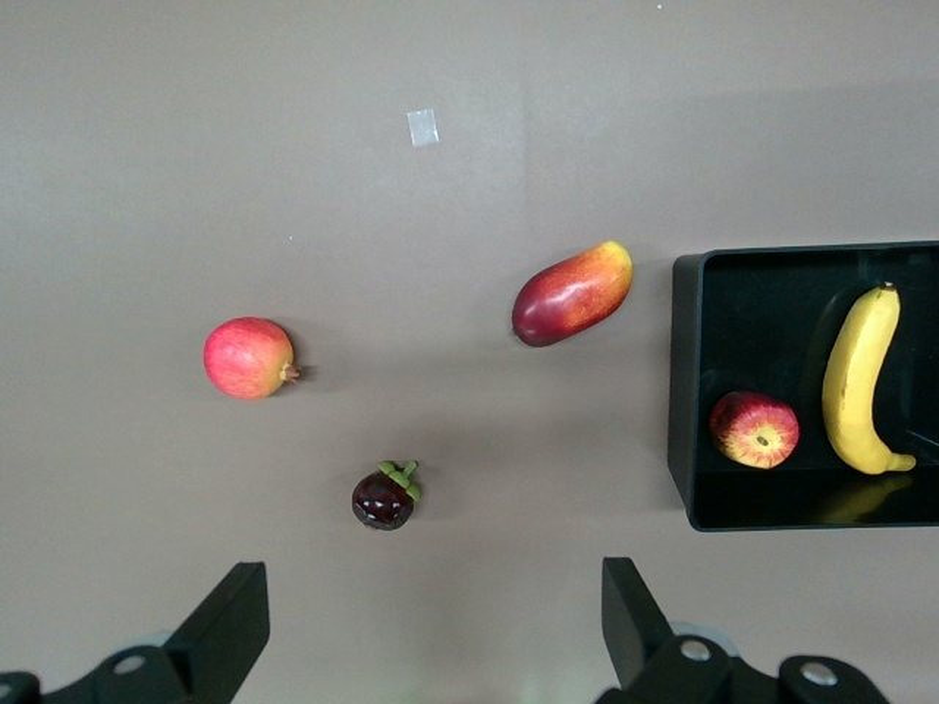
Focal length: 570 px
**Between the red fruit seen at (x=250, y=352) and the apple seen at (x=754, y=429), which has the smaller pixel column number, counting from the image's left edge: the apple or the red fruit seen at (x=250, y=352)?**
The red fruit

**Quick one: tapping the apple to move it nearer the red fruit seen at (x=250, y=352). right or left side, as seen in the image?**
Right

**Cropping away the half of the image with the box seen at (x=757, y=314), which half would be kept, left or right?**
Left

